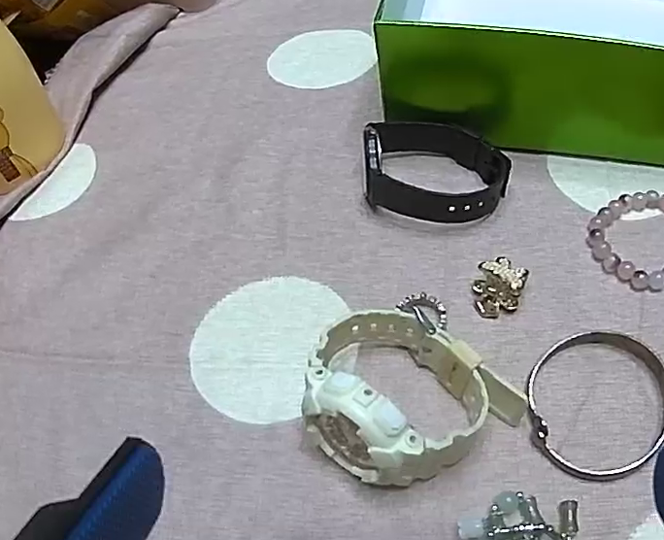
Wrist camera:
(1) If I'm looking through this camera, how far away is the spot at pixel (31, 8) in m? Digits only.
Solution: 0.370
(2) Given the spot at pixel (258, 215) and the spot at pixel (239, 56), return the one farther from the camera.
Solution: spot at pixel (239, 56)
(3) The spot at pixel (583, 16) and the spot at pixel (584, 476): which one is nearer to the camera?
Solution: spot at pixel (584, 476)
(4) How far is the spot at pixel (158, 65) from me, looking through this camera in m? Digits only.
Solution: 0.389
(5) Work out how far the spot at pixel (369, 182) is from the camera's viewpoint. Report lengths in m. Digits only.
Solution: 0.267
